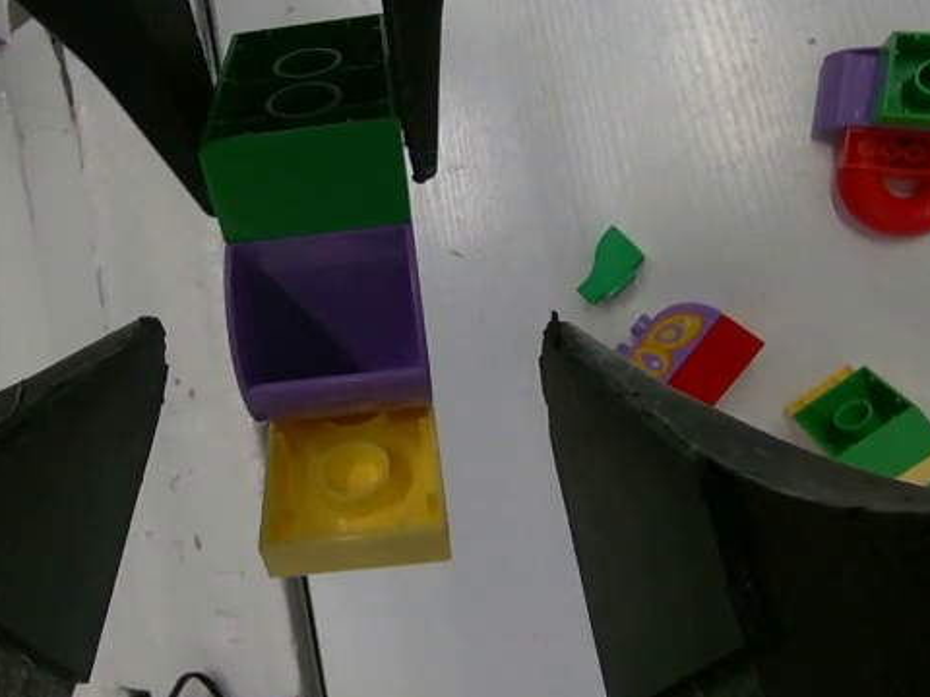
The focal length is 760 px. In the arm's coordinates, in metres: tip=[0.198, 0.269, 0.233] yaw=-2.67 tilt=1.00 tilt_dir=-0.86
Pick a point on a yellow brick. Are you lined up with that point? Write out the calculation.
Yellow brick: pixel (355, 486)
Going straight down, the gripper lands at: (350, 336)
Gap right in the picture ≈ 0.006 m
Gap up in the picture ≈ -0.026 m
Picture right, in the arm's axes = (cos(yaw), sin(yaw)) = (cos(-2.67), sin(-2.67)) = (-0.891, -0.454)
Picture up, in the arm's axes = (-sin(yaw), cos(yaw)) = (0.454, -0.891)
Move = gap right × picture right + gap up × picture up = 0.006 × (-0.891, -0.454) + (-0.026) × (0.454, -0.891) = (-0.017, 0.020) m
Goal = tip + move = (0.198, 0.269) + (-0.017, 0.020) = (0.181, 0.289) m
Distance to move = √((-0.017)² + 0.020²) = 0.026 m
Lined up (within 0.02 m)? 0.026 ≥ 0.02, so no
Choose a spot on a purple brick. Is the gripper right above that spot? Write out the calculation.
Purple brick: pixel (326, 308)
Going straight down, the gripper lands at: (350, 336)
Gap right in the picture ≈ 0.004 m
Gap up in the picture ≈ 0.005 m
Picture right, in the arm's axes = (cos(yaw), sin(yaw)) = (cos(-2.67), sin(-2.67)) = (-0.891, -0.454)
Picture up, in the arm's axes = (-sin(yaw), cos(yaw)) = (0.454, -0.891)
Move = gap right × picture right + gap up × picture up = 0.004 × (-0.891, -0.454) + 0.005 × (0.454, -0.891) = (-0.001, -0.006) m
Goal = tip + move = (0.198, 0.269) + (-0.001, -0.006) = (0.197, 0.263) m
Distance to move = √((-0.001)² + (-0.006)²) = 0.006 m
Lined up (within 0.02 m)? 0.006 < 0.02, so yes
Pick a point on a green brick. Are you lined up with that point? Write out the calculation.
Green brick: pixel (305, 157)
Going straight down, the gripper lands at: (350, 336)
Gap right in the picture ≈ 0.006 m, after correcting for the viewing angle (in raw pixels, the point is left of the landing spot)
Gap up in the picture ≈ 0.029 m
Picture right, in the arm's axes = (cos(yaw), sin(yaw)) = (cos(-2.67), sin(-2.67)) = (-0.891, -0.454)
Picture up, in the arm's axes = (-sin(yaw), cos(yaw)) = (0.454, -0.891)
Move = gap right × picture right + gap up × picture up = 0.006 × (-0.891, -0.454) + 0.029 × (0.454, -0.891) = (0.008, -0.029) m
Goal = tip + move = (0.198, 0.269) + (0.008, -0.029) = (0.206, 0.240) m
Distance to move = √(0.008² + (-0.029)²) = 0.030 m
Lined up (within 0.02 m)? 0.030 ≥ 0.02, so no
